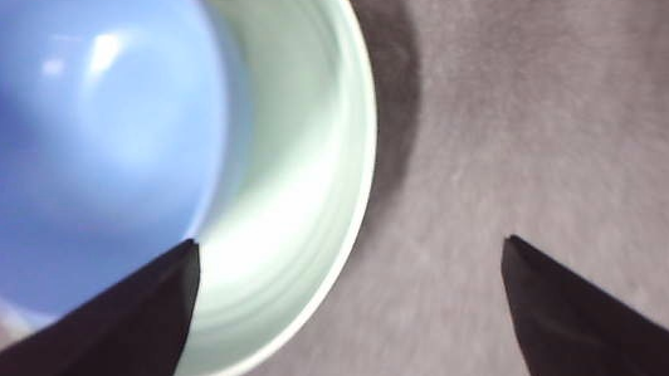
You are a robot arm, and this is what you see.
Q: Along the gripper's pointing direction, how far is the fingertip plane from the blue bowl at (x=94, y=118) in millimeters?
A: 142
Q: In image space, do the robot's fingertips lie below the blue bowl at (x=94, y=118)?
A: yes
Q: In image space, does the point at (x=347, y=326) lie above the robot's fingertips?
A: no
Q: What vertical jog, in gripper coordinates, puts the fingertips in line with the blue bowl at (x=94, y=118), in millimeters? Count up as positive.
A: -23
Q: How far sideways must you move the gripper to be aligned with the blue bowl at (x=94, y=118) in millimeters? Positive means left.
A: 119
